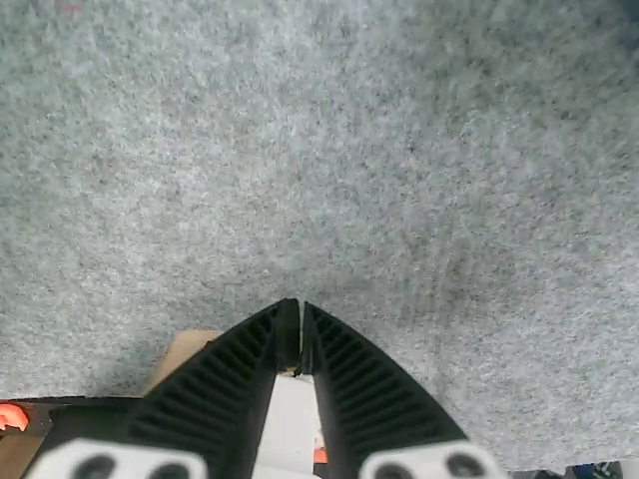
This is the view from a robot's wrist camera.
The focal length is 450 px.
A string stretched from point 503,83 to point 445,384 would measure 161 mm.
Seen from the camera, point 224,256 lies at a depth of 214 mm.
Point 608,71 has a depth from the camera of 159 mm.
